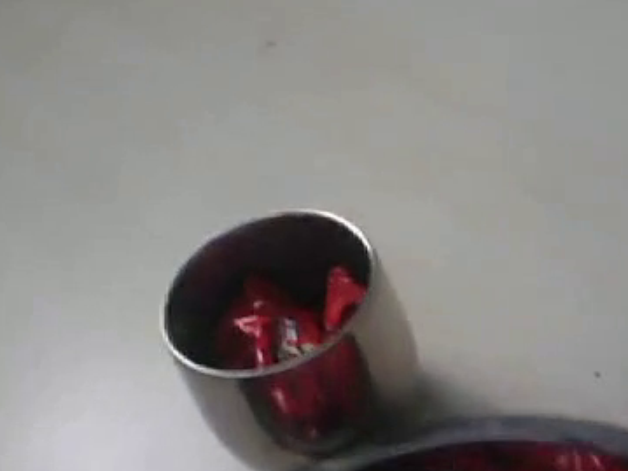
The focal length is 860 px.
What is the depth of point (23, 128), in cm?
47.5
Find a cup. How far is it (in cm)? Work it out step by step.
Position in the image: (282, 414)
Opposite edges: (236, 229), (345, 446)
Size in the image = sqrt((345 - 236)**2 + (446 - 229)**2) = 243 px
Physical size ~ 7.8 cm
Depth = focal length * physical size / size in the image = 860 * 7.8 / 243 = 27.6 cm
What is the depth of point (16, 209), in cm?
42.9
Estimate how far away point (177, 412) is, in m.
0.329
